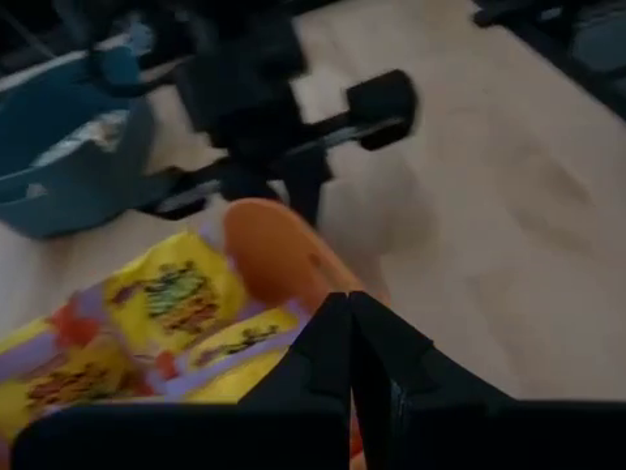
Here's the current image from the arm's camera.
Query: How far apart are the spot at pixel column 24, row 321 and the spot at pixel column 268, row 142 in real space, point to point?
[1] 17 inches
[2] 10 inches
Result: [2]
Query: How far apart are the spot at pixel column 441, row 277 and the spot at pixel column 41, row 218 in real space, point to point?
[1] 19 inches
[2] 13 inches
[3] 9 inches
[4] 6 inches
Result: [2]
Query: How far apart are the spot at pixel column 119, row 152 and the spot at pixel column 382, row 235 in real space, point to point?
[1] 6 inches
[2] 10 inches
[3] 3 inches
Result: [2]
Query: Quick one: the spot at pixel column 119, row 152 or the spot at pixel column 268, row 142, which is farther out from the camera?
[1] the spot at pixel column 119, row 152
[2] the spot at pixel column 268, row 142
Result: [1]
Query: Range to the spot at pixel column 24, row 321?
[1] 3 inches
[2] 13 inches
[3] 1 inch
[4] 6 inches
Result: [2]
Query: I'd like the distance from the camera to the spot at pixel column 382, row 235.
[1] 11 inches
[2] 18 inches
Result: [1]
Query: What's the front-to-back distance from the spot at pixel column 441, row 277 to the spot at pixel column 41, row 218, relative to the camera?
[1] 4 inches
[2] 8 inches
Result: [1]
